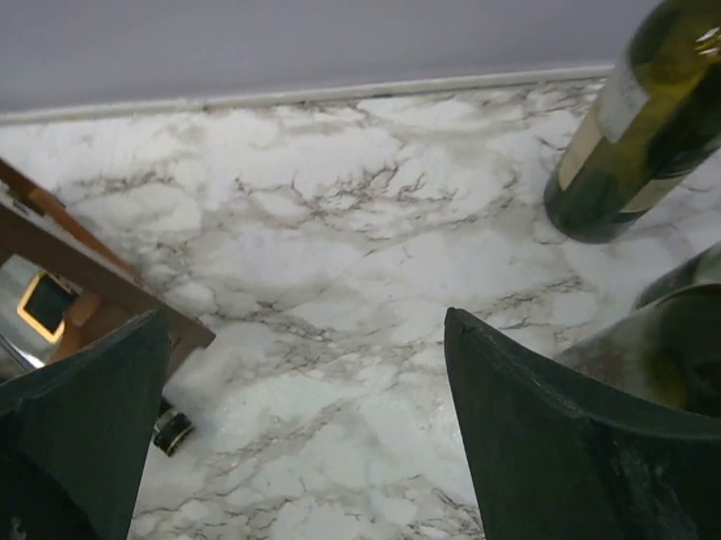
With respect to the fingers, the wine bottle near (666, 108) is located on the right.
